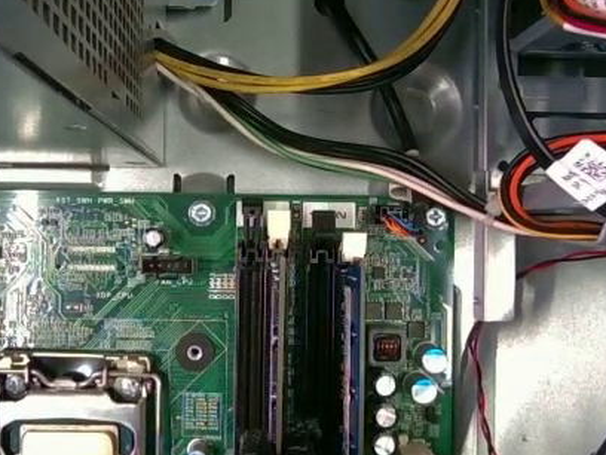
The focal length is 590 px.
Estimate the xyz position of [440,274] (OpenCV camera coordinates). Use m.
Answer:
(0.042, 0.015, 0.189)

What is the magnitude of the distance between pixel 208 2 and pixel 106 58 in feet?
0.298

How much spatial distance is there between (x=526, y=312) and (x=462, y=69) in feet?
0.277

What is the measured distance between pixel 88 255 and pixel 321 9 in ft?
0.362

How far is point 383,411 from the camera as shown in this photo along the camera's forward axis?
175mm

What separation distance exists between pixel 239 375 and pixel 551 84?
13.6cm

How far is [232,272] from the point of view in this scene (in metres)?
0.182

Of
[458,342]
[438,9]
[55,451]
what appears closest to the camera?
[438,9]

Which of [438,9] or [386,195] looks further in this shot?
[386,195]

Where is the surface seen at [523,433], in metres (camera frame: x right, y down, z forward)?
(0.074, 0.069, 0.206)

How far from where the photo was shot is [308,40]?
0.195 metres

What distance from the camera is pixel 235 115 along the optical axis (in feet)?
0.570

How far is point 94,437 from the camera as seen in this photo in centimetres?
17.2

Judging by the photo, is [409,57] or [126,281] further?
[126,281]

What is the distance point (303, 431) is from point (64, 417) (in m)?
0.073

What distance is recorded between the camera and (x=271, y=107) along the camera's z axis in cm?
18.8

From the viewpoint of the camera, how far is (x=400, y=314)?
186mm

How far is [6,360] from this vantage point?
17.3 centimetres

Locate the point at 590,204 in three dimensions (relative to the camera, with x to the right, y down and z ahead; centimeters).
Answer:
(6.1, -0.5, 13.1)

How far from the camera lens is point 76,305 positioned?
0.178 m

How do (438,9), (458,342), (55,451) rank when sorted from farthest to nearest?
(458,342) → (55,451) → (438,9)
